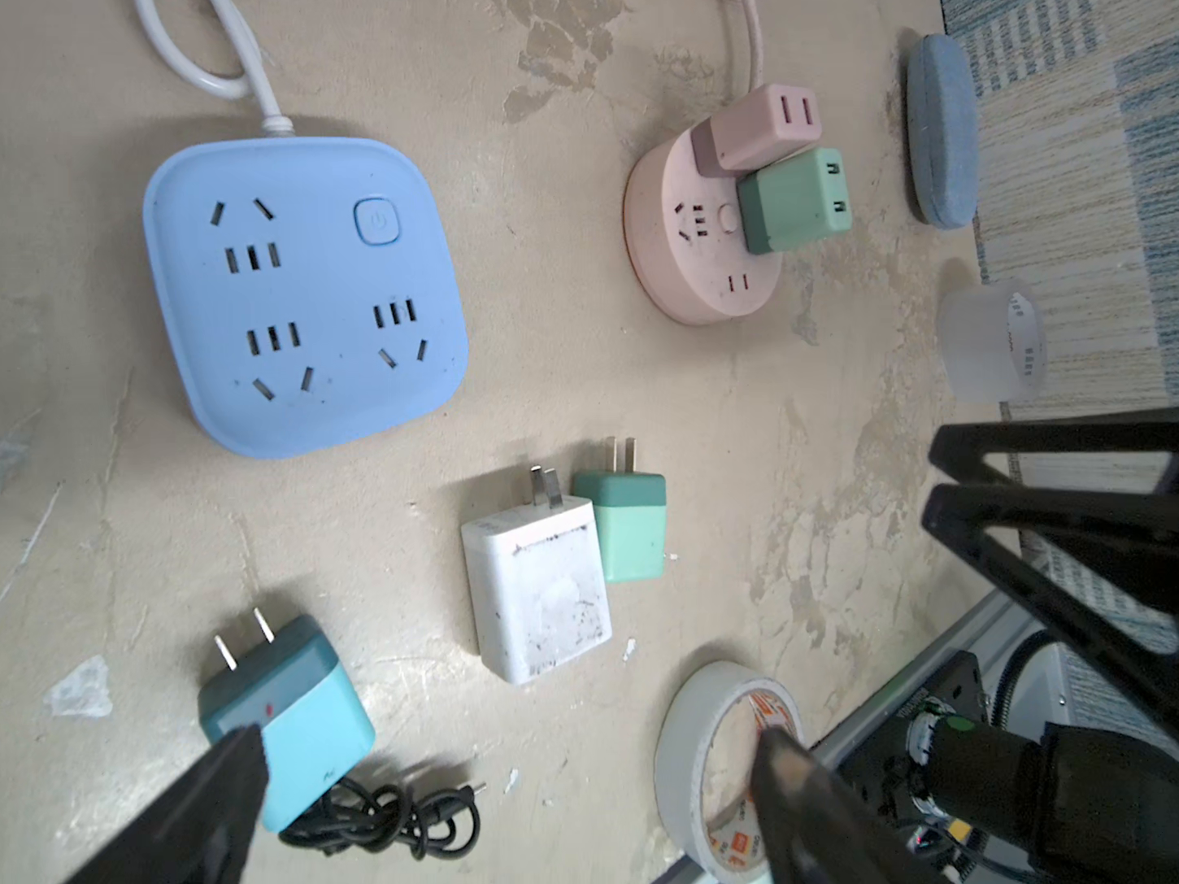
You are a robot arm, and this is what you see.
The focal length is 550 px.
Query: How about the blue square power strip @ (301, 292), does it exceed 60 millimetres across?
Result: yes
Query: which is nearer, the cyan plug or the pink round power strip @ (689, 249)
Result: the cyan plug
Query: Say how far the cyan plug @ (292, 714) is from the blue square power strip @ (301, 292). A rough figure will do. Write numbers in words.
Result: one hundred twenty-seven millimetres
